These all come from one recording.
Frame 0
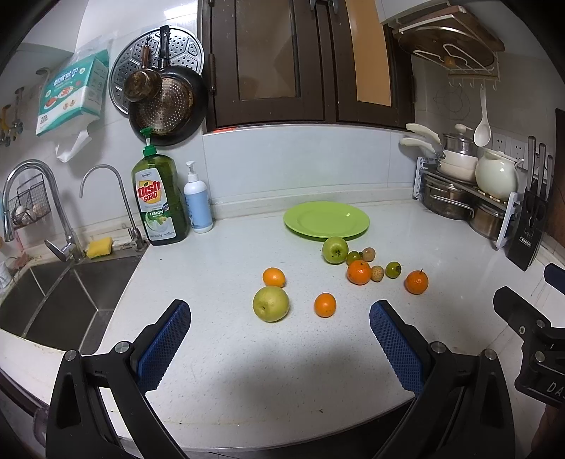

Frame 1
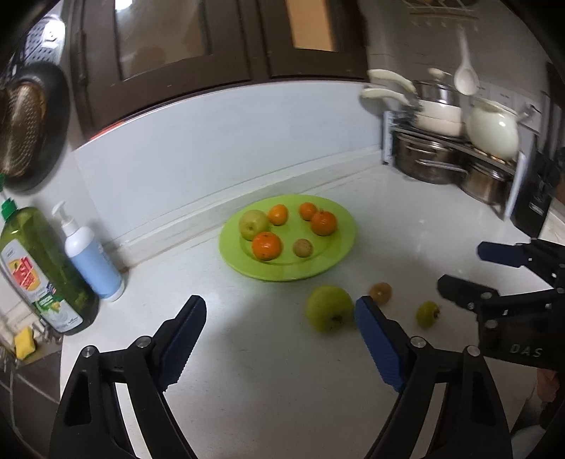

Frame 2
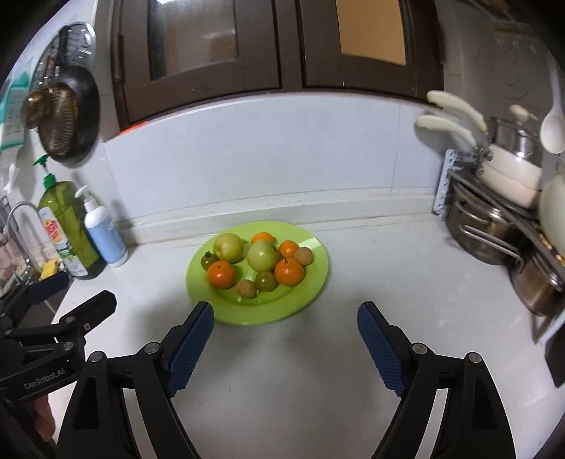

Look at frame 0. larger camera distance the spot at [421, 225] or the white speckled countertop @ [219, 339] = the spot at [421, 225]
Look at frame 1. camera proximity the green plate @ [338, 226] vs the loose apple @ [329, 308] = the loose apple
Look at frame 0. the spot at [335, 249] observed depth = 38.5 centimetres
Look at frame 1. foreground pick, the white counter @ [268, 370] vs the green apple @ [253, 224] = the white counter
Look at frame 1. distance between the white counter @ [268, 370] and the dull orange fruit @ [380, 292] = 14.8 centimetres
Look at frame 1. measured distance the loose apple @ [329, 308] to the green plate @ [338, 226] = 17.8 centimetres
